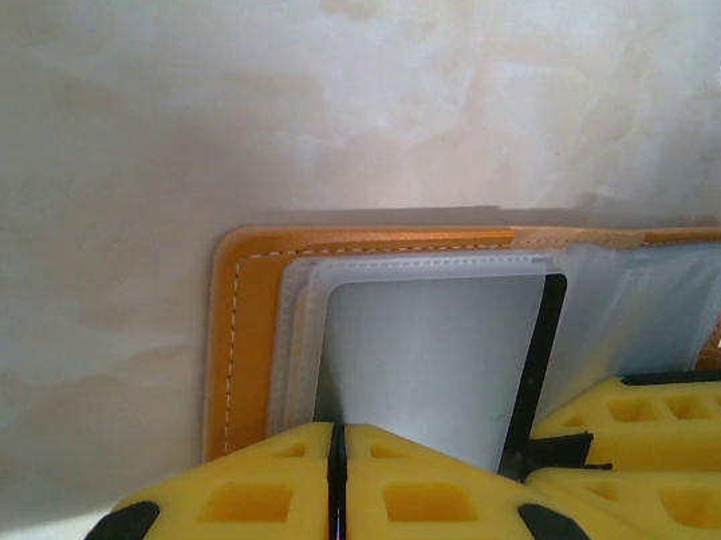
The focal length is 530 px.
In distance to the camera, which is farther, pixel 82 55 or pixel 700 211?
pixel 700 211

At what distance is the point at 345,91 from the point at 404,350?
5.2 centimetres

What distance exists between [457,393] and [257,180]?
6.8 centimetres

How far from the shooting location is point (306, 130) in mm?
79

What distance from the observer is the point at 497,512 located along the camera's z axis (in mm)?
64

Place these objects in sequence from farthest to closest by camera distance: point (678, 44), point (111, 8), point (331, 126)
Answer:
point (678, 44), point (331, 126), point (111, 8)

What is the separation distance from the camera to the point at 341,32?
75 millimetres

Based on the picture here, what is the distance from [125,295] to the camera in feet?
0.242

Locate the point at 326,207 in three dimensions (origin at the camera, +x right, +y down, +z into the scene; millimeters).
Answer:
(-6, -10, 85)

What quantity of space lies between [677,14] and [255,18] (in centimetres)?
9.3

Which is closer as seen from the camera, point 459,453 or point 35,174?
point 35,174

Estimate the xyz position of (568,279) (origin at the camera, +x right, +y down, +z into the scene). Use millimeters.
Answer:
(47, 2, 120)

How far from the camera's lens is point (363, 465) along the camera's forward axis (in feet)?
0.245

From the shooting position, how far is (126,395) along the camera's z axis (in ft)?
0.262

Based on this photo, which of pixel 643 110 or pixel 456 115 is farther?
pixel 643 110

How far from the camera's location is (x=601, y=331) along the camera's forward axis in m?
0.133

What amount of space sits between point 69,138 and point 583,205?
10.2cm

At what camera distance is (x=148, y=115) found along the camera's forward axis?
0.218ft

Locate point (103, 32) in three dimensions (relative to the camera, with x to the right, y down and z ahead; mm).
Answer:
(-31, -28, 60)

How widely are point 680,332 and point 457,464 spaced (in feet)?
0.361

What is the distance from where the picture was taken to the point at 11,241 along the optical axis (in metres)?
0.064

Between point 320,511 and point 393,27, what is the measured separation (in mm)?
68

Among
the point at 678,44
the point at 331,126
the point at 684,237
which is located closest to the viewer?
the point at 331,126
